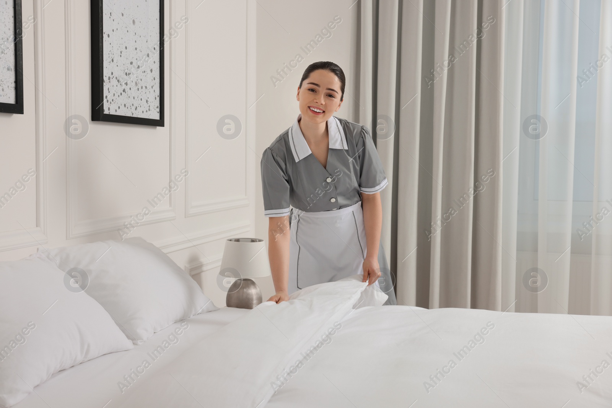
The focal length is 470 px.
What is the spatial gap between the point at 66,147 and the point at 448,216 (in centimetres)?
228

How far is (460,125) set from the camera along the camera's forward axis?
2977mm

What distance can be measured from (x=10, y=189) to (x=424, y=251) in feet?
8.03

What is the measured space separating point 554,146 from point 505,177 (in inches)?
12.9

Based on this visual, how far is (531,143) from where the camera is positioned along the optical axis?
2.89 metres

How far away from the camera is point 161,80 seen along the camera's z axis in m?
1.96

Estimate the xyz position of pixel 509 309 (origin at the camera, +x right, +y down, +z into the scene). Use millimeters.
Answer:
(1271, 659, 2941)

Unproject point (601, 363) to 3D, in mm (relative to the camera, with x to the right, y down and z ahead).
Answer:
(713, 385, 1136)

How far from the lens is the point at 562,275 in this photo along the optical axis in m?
2.82

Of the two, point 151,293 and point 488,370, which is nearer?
point 488,370

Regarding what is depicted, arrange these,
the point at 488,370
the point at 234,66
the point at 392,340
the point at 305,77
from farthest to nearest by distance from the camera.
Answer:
the point at 234,66 > the point at 305,77 > the point at 392,340 > the point at 488,370

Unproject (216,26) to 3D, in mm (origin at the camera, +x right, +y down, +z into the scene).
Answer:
(-453, -903, 2393)

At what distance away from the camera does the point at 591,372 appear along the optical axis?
108 centimetres

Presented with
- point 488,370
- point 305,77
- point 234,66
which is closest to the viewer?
point 488,370

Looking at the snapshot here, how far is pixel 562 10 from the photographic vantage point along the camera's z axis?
2777 millimetres

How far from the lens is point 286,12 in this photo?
114 inches

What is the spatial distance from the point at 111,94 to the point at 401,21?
6.76 feet

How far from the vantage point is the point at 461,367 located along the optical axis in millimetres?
1117

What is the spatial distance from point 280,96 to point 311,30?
482mm

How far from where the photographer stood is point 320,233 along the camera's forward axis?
2031mm

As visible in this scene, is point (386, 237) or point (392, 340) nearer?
point (392, 340)

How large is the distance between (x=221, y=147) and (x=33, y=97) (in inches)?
43.8

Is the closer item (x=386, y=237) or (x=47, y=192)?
(x=47, y=192)
